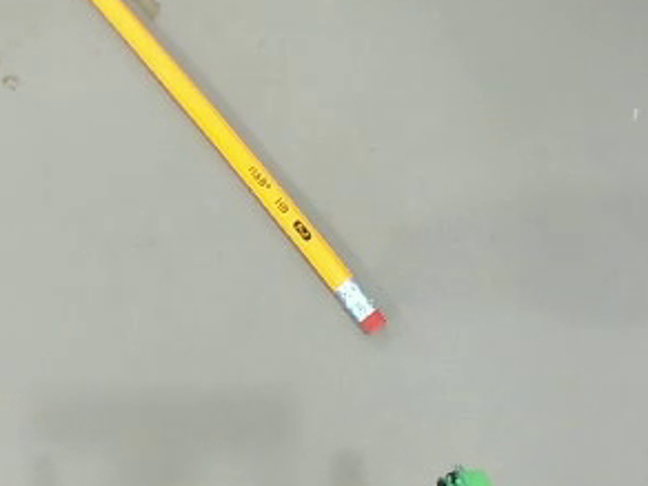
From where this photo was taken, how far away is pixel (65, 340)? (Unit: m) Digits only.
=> 0.244
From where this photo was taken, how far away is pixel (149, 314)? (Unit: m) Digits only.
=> 0.246
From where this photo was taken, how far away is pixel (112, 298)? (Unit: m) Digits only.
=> 0.246
